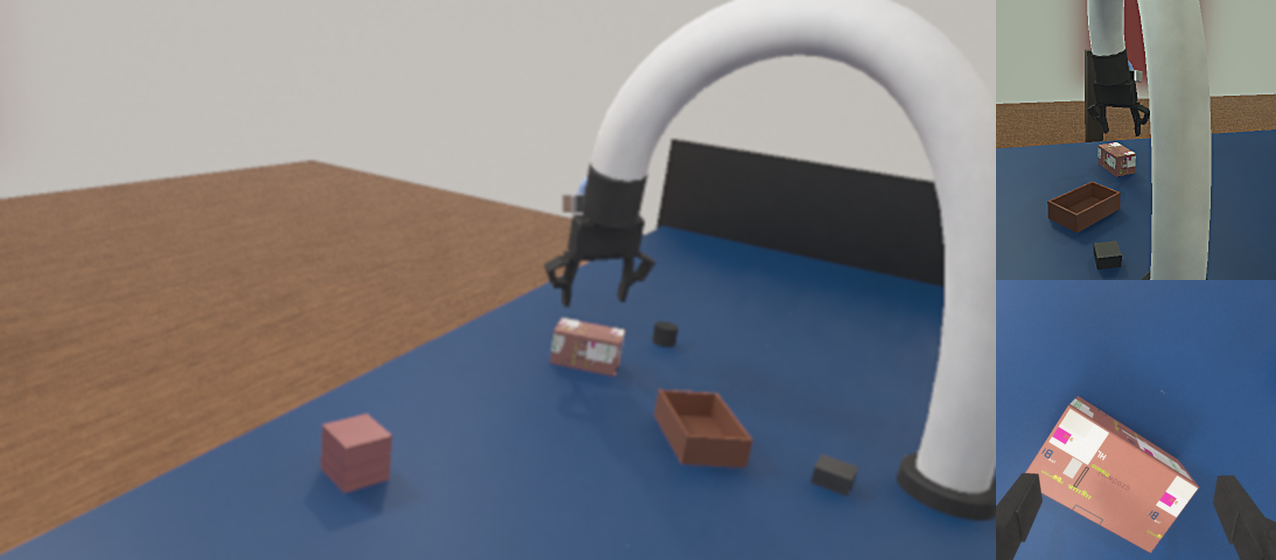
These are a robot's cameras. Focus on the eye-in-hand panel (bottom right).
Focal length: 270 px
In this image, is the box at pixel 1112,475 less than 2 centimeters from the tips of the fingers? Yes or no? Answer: No.
